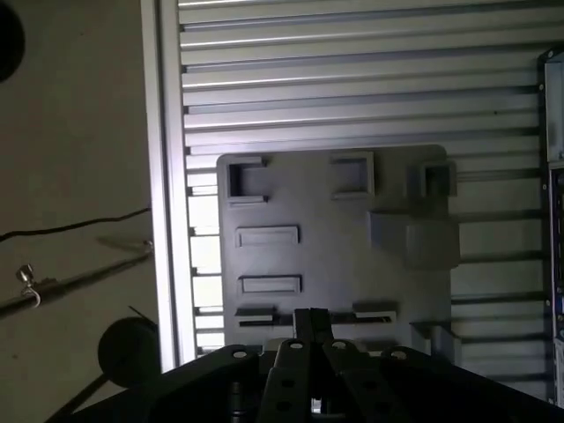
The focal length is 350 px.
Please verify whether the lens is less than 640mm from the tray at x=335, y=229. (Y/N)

Y

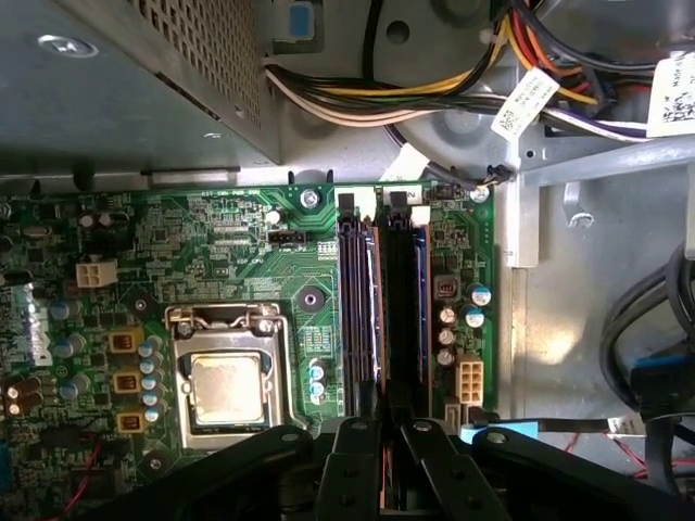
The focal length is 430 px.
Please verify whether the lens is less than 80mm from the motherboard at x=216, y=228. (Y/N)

N

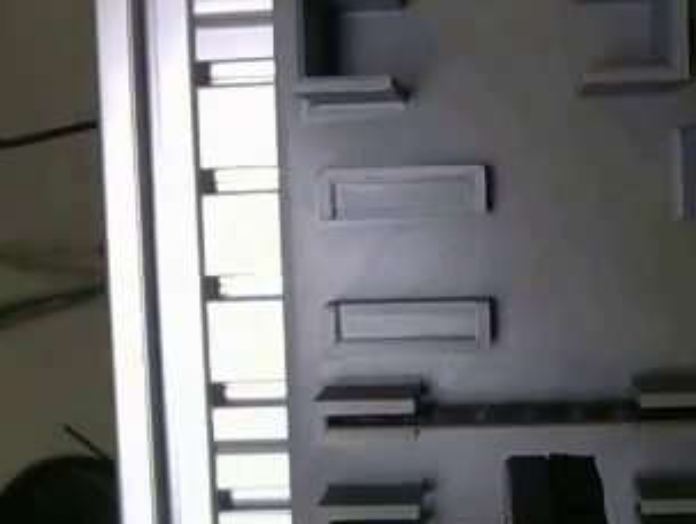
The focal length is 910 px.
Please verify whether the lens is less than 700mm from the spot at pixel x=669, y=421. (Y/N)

Y

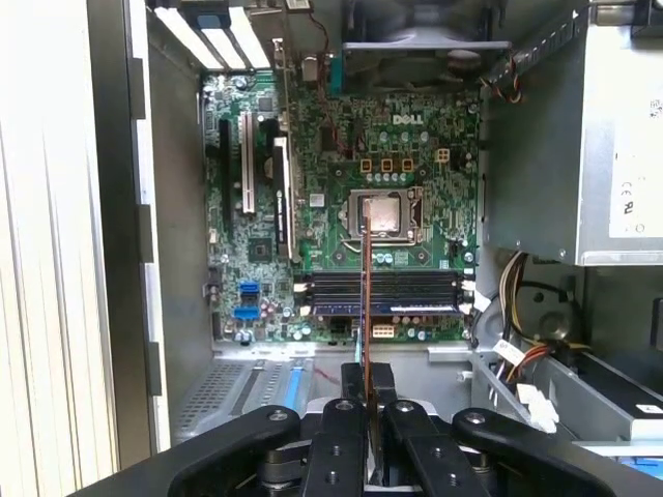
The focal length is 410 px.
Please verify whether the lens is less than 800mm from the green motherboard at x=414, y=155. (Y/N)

Y

